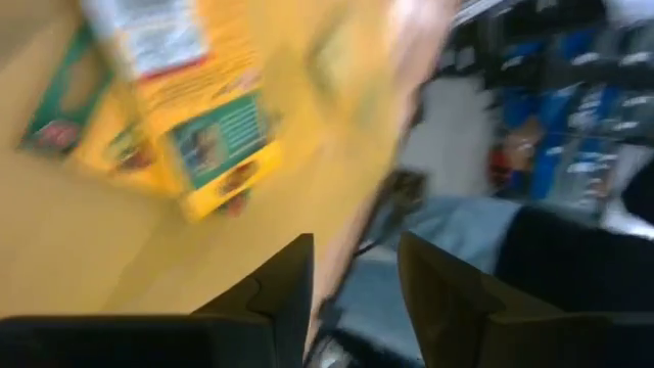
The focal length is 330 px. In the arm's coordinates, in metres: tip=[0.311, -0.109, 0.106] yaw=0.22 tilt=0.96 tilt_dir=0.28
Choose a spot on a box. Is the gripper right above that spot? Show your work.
Box: at (209, 138)
Going straight down, the gripper lands at: (168, 187)
Gap right in the picture ≈ 0.025 m
Gap up in the picture ≈ 0.023 m
Picture right, in the arm's axes = (cos(yaw), sin(yaw)) = (cos(0.22), sin(0.22)) = (0.976, 0.218)
Picture up, in the arm's axes = (-sin(yaw), cos(yaw)) = (-0.218, 0.976)
Move = gap right × picture right + gap up × picture up = 0.025 × (0.976, 0.218) + 0.023 × (-0.218, 0.976) = (0.019, 0.028) m
New position = tip + move = (0.311, -0.109) + (0.019, 0.028) = (0.330, -0.081) m
Distance to move = √(0.019² + 0.028²) = 0.034 m
Lined up (within 0.02 m)? 0.034 ≥ 0.02, so no
